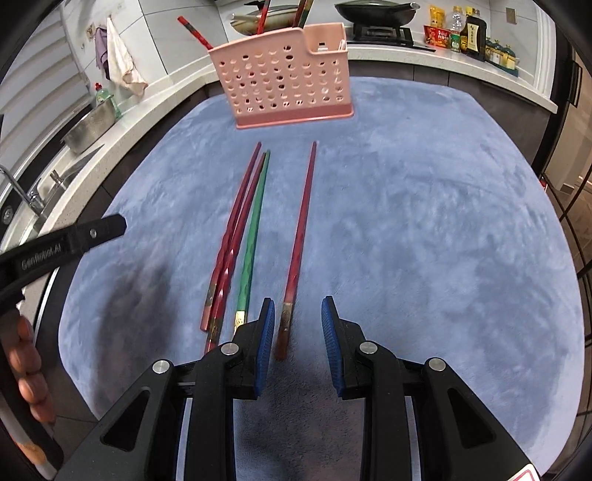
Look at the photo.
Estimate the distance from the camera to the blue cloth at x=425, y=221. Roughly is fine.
~18 cm
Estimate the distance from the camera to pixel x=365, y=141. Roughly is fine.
~25 cm
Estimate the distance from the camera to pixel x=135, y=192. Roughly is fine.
~30 cm
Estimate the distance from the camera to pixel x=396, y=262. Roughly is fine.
~16 cm
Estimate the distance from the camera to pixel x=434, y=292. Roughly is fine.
~14 cm
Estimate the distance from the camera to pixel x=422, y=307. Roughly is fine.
~14 cm
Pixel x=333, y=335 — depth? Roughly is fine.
~9 cm
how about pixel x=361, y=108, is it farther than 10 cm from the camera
yes
